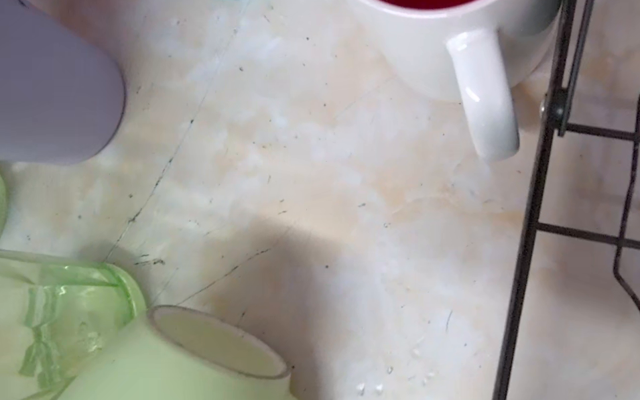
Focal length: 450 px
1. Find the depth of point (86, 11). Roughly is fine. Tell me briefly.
The camera is 29 cm from point (86, 11).
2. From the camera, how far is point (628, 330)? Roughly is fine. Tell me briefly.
Point (628, 330) sits about 15 cm away.
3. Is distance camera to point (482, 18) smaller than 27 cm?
Yes.
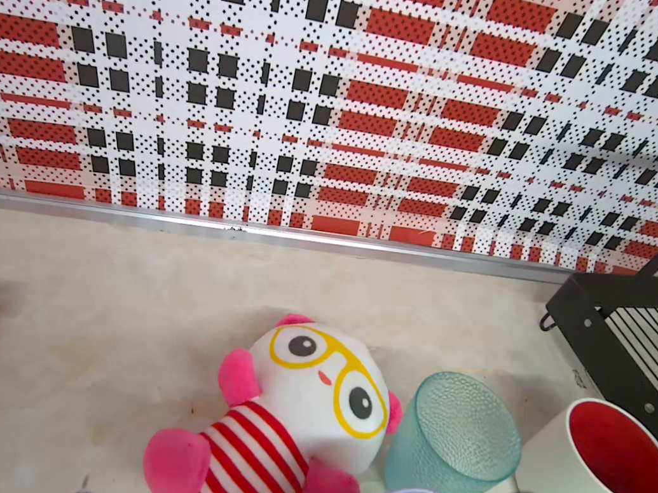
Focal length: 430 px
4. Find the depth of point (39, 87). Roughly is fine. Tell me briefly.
The camera is 43 cm from point (39, 87).
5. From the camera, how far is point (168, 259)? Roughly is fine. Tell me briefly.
Point (168, 259) sits about 46 cm away.
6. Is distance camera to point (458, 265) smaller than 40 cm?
No.
